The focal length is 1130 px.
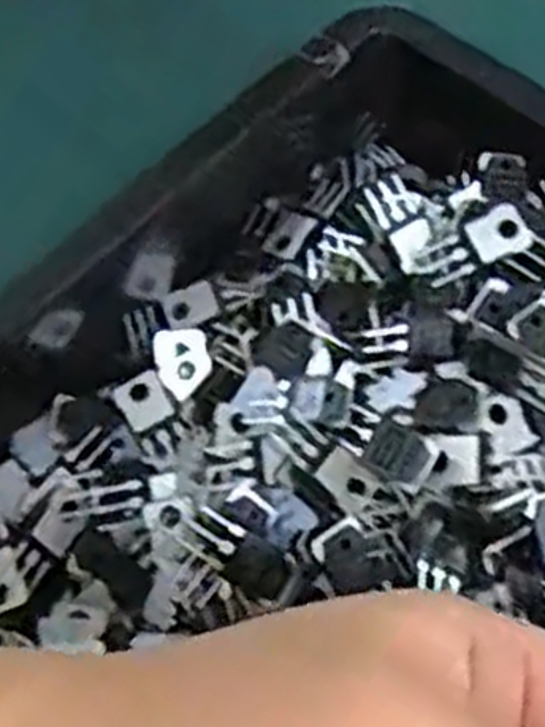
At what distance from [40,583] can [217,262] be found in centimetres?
12.0

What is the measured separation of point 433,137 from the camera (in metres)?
0.43

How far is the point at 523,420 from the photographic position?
0.33m

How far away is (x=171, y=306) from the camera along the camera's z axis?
15.10 inches

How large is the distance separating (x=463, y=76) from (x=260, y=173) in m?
0.09

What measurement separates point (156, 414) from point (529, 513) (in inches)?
4.90

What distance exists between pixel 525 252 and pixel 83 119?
0.28m

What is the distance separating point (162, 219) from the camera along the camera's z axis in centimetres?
38.7

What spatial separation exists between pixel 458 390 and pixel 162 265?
11.9 centimetres

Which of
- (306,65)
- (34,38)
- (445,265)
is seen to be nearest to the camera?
(445,265)

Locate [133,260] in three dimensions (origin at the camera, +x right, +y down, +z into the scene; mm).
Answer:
(-47, -35, 389)

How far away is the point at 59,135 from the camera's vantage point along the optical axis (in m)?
0.56

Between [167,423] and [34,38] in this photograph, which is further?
[34,38]

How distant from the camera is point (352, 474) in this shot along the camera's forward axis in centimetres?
32.9

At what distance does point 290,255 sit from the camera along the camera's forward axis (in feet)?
1.24

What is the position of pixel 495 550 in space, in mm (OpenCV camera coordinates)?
(64, 53, 323)

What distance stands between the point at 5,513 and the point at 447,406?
0.448 feet

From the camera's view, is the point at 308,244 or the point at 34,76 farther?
the point at 34,76

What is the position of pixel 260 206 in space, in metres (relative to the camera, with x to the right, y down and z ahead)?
(-0.004, -0.055, 0.395)

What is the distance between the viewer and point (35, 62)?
1.757 feet

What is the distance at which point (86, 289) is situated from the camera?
39.2cm

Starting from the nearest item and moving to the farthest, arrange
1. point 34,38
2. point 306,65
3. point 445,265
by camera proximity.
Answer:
point 445,265, point 306,65, point 34,38
